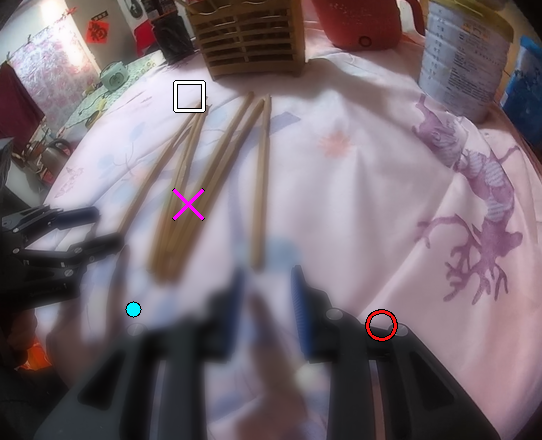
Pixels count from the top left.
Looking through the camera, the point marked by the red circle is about 10.8 cm away.
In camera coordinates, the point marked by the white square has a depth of 26.9 cm.
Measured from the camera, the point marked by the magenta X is 16.9 cm away.
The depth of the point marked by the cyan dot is 13.4 cm.
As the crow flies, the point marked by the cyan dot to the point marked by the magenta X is 9.8 cm.
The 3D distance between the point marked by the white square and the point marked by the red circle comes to 34.8 cm.
